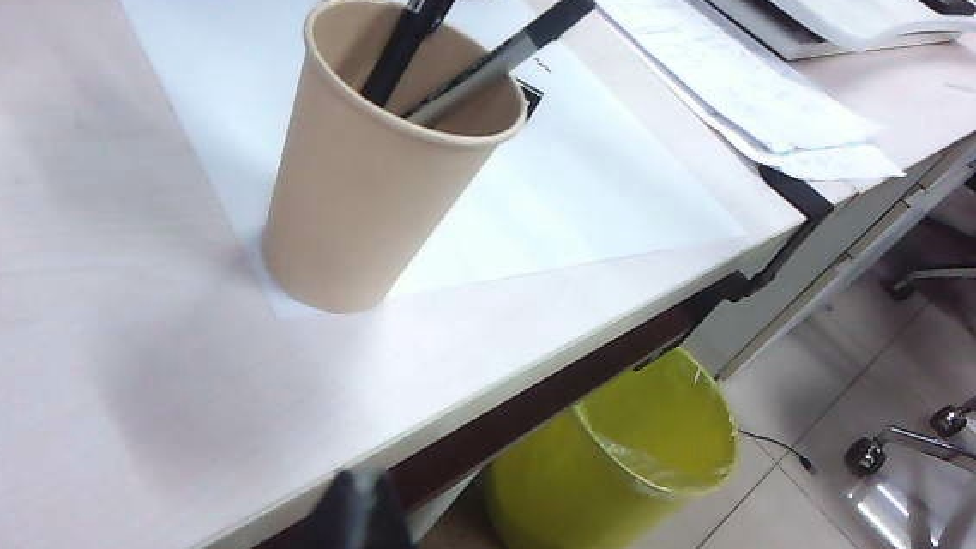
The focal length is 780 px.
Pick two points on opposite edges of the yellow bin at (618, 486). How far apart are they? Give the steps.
Physical span ≈ 32.4 cm
Opposite edges: (503, 542), (723, 394)
Span in pixels = √((723 − 503)² + (542 − 394)²) = 265 px
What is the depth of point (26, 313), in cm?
23.4
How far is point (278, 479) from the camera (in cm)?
22.9
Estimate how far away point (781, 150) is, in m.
0.565
